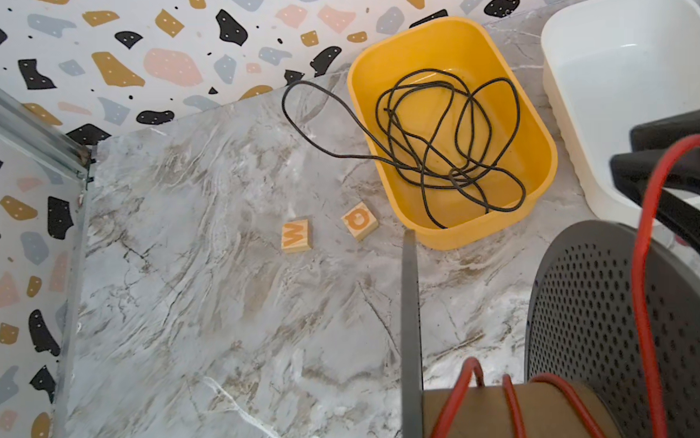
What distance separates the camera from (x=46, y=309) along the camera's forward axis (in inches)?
22.14

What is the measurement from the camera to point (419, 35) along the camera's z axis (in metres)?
0.465

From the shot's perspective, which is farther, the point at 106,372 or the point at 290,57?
the point at 290,57

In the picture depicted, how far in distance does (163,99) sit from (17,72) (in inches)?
5.47

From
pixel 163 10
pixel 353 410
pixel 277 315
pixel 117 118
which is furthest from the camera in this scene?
pixel 117 118

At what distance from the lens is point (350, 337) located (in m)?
0.396

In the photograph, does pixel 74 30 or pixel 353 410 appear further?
pixel 74 30

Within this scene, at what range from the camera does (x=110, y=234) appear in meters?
0.550

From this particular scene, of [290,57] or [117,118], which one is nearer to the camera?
[290,57]

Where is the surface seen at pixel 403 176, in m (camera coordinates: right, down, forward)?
(0.063, -0.043, 0.445)

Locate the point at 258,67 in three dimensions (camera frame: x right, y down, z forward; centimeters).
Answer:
(-11.3, -18.5, 57.5)

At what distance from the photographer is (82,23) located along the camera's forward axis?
51.0cm

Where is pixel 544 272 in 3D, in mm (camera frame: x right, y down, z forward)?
(82, 21, 153)

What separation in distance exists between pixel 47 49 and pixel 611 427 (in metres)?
0.634

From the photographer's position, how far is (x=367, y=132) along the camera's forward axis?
1.337ft

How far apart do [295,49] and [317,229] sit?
24.1cm

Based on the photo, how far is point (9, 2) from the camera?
48.7cm

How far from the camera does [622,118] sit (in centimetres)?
40.1

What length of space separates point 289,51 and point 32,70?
286mm

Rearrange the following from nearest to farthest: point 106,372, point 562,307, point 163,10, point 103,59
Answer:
point 562,307, point 106,372, point 163,10, point 103,59

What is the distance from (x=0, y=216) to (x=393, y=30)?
516 mm

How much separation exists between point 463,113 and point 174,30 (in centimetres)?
34.9

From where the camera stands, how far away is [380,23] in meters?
0.538
